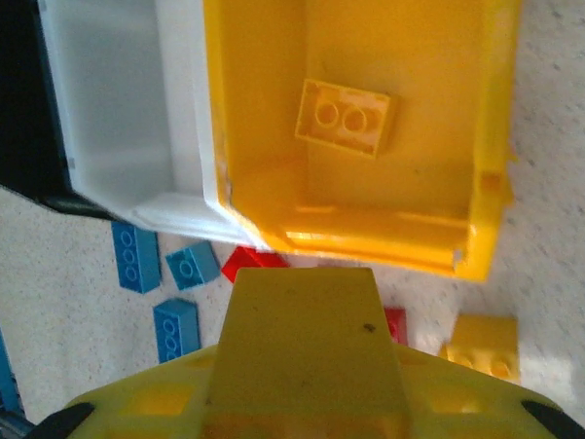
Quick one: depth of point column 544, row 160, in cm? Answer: About 18.1 centimeters.
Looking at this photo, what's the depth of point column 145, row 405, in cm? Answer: About 6.9 centimeters.
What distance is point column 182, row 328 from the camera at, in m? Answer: About 0.319 meters.
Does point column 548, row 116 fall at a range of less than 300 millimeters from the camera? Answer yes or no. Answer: Yes.
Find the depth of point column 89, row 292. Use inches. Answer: About 16.3 inches.
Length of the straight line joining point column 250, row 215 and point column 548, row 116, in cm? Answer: About 15.1 centimeters.
